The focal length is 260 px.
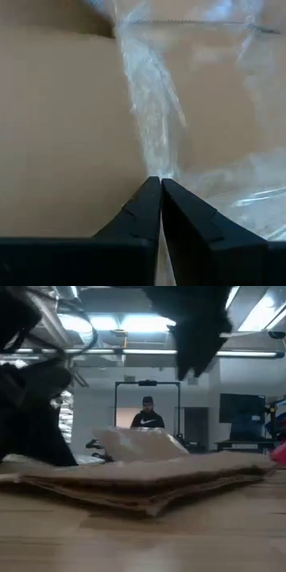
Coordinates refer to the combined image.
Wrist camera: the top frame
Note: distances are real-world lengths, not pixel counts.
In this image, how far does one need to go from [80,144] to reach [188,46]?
9.8cm

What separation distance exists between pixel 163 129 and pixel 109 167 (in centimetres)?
3.7

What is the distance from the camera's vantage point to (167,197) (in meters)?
0.087

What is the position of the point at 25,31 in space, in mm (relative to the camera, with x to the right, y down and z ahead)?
(-63, -60, 135)

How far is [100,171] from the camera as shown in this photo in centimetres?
11.9

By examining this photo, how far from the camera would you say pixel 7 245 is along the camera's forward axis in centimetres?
3.4

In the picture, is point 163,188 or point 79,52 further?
point 79,52

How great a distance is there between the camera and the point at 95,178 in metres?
0.118

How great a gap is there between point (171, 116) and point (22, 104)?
0.253ft

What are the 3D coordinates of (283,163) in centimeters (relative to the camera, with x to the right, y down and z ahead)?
(8.6, 1.3, 16.2)

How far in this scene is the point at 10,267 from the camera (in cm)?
3.5

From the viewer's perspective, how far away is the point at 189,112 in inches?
5.87

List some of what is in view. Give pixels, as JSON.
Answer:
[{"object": "clear tape strip", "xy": [150, 126]}]

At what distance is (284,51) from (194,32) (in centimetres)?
8.0

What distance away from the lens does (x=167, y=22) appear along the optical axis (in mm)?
167

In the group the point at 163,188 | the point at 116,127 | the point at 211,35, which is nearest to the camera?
the point at 163,188

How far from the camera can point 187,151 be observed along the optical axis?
13.8 centimetres

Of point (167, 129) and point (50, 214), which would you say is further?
point (167, 129)
